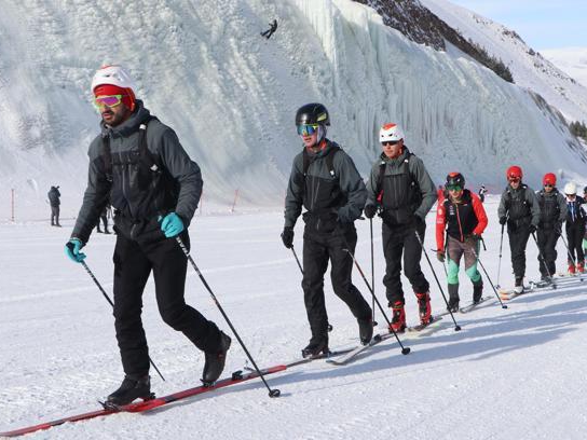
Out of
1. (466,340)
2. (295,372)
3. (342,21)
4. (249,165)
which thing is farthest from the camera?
(342,21)

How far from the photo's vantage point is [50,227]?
2372cm

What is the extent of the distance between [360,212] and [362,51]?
142ft

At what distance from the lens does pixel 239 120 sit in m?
39.9

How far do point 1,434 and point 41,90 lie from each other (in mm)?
33109

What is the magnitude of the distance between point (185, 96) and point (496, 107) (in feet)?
92.1

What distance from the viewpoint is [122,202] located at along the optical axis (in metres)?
4.88

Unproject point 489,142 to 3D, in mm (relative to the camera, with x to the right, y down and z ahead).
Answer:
(14511, -5717, 56250)

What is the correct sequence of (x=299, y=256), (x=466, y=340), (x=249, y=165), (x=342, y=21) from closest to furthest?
1. (x=466, y=340)
2. (x=299, y=256)
3. (x=249, y=165)
4. (x=342, y=21)

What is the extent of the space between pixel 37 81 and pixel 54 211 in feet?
44.7

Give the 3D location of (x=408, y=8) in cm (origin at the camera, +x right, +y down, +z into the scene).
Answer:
(1068, -1970, 7052)

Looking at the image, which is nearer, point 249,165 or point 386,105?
point 249,165

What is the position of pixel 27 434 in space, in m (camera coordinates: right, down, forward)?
(-1.56, 1.25, 4.43)

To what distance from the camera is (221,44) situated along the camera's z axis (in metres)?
41.8

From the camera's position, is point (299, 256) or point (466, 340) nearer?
point (466, 340)

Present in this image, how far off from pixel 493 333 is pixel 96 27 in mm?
34580

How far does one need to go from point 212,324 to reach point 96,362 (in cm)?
172

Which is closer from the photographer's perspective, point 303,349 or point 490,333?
point 303,349

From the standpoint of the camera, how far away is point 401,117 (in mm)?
49859

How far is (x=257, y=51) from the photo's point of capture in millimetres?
42933

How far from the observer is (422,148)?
50.1m

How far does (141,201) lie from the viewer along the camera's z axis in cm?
481

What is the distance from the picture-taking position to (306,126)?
6.19 metres
